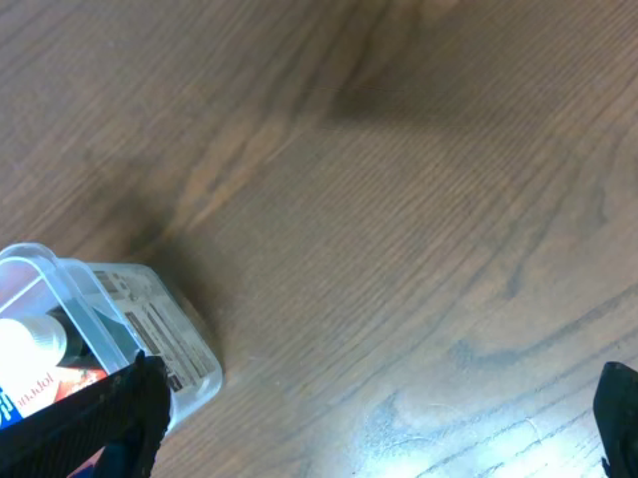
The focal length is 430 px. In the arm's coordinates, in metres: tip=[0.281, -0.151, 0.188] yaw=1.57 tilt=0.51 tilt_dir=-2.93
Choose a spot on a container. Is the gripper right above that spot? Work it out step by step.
Container: at (121, 307)
Spot straight below the gripper: (417, 310)
Gap right in the picture ≈ -0.165 m
Gap up in the picture ≈ 0.005 m
Picture right, in the arm's axes = (cos(yaw), sin(yaw)) = (cos(1.57), sin(1.57)) = (0.001, 1.000)
Picture up, in the arm's axes = (-sin(yaw), cos(yaw)) = (-1.000, 0.001)
Move = gap right × picture right + gap up × picture up = -0.165 × (0.001, 1.000) + 0.005 × (-1.000, 0.001) = (-0.005, -0.165) m
Goal = tip + move = (0.281, -0.151) + (-0.005, -0.165) = (0.276, -0.316) m
Distance to move = √((-0.005)² + (-0.165)²) = 0.165 m
Lined up (within 0.02 m)? 0.165 ≥ 0.02, so no
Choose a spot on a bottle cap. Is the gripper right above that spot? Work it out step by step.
Bottle cap: at (20, 345)
Spot straight below the gripper: (417, 310)
Gap right in the picture ≈ -0.178 m
Gap up in the picture ≈ -0.009 m
Picture right, in the arm's axes = (cos(yaw), sin(yaw)) = (cos(1.57), sin(1.57)) = (0.001, 1.000)
Picture up, in the arm's axes = (-sin(yaw), cos(yaw)) = (-1.000, 0.001)
Move = gap right × picture right + gap up × picture up = -0.178 × (0.001, 1.000) + (-0.009) × (-1.000, 0.001) = (0.009, -0.178) m
Goal = tip + move = (0.281, -0.151) + (0.009, -0.178) = (0.290, -0.329) m
Distance to move = √(0.009² + (-0.178)²) = 0.178 m
Lined up (within 0.02 m)? 0.178 ≥ 0.02, so no
